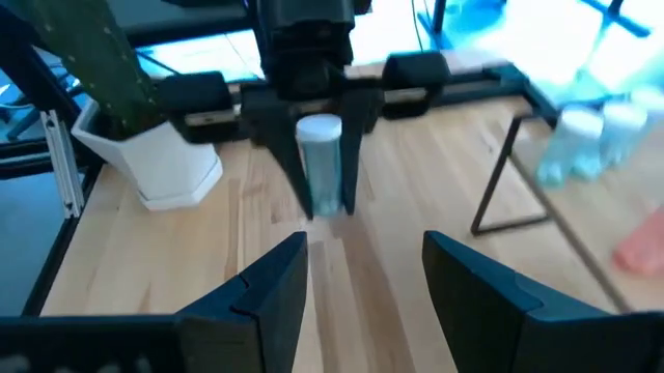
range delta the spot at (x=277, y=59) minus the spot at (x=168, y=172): -7.9 inches
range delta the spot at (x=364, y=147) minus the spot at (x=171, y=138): 5.5 inches
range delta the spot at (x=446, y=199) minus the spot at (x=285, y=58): 9.1 inches
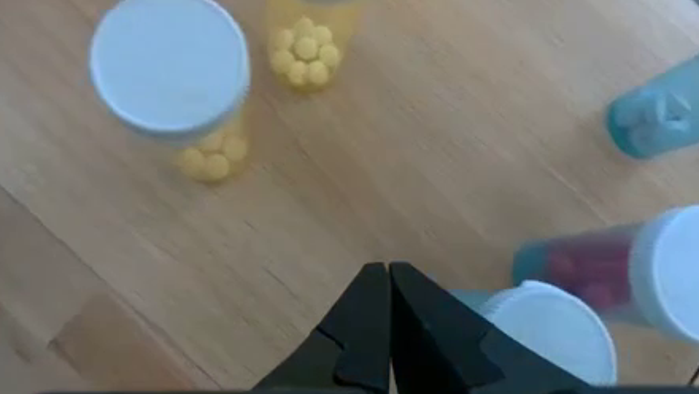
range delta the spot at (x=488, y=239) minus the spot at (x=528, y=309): 2.6 inches
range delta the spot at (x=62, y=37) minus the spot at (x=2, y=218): -4.9 inches
